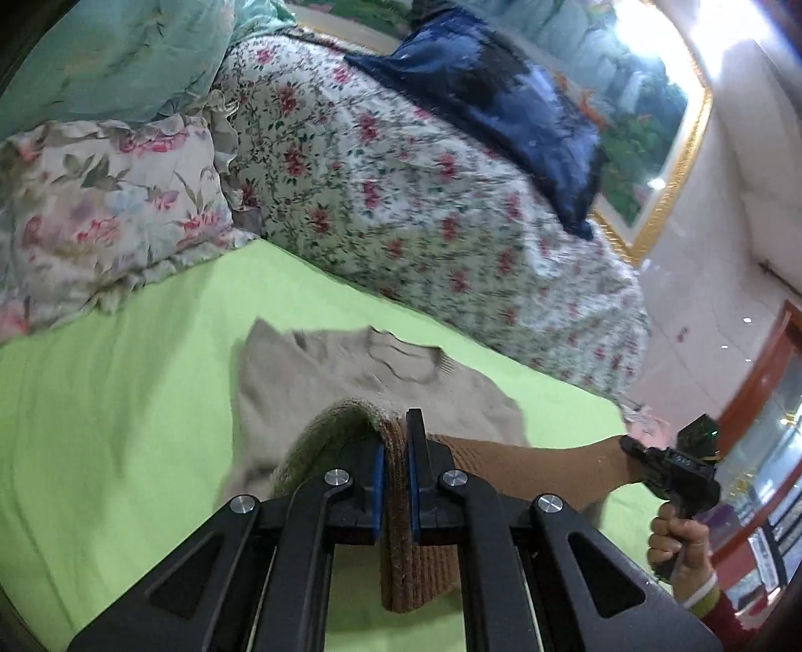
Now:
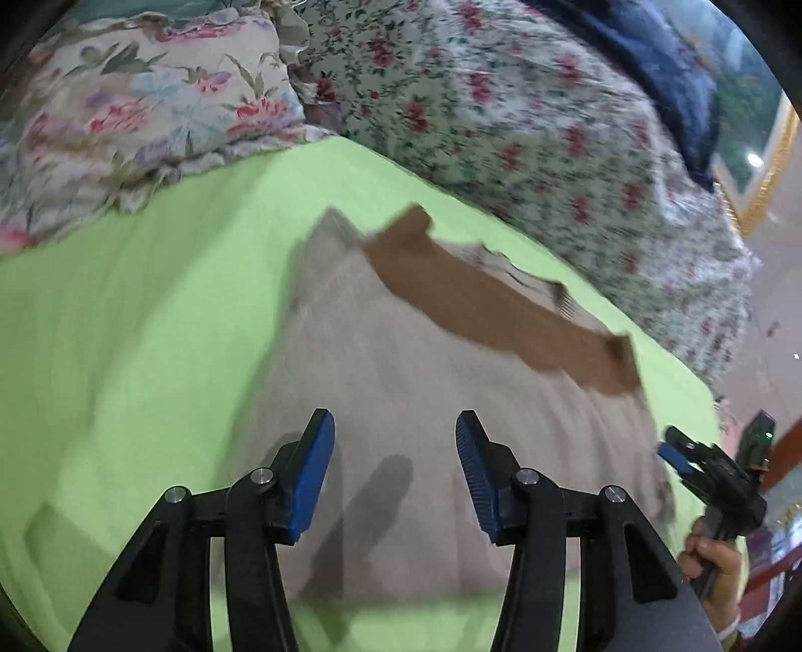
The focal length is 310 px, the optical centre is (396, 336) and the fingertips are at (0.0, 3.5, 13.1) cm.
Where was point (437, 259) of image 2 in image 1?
[337, 344]
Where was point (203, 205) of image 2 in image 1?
[167, 310]
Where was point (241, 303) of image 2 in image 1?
[207, 387]
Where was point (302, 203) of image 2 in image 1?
[237, 307]
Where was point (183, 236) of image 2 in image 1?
[157, 336]
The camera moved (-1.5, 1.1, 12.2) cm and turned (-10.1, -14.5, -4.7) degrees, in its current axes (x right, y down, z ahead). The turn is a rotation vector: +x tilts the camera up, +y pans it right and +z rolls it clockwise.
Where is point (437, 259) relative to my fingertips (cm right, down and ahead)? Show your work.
Same point in image 1: (337, 344)
Lens distortion: too large to triangulate
Estimated depth: about 26.3 cm
Right of the camera: about 3.6 cm
Down from the camera: about -6.7 cm
Offset = (right, down, depth) - fingertips = (3.6, -6.7, 26.3) - (0.0, 3.5, 13.1) = (3.6, -10.2, 13.2) cm
Between the fingers? no
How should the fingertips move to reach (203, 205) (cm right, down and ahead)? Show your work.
Same point in image 1: (167, 310)
Lens distortion: too large to triangulate
Estimated depth: about 21.9 cm
Right of the camera: about -17.3 cm
Down from the camera: about -11.7 cm
Offset = (right, down, depth) - fingertips = (-17.3, -11.7, 21.9) - (0.0, 3.5, 13.1) = (-17.3, -15.2, 8.8) cm
Between the fingers? no
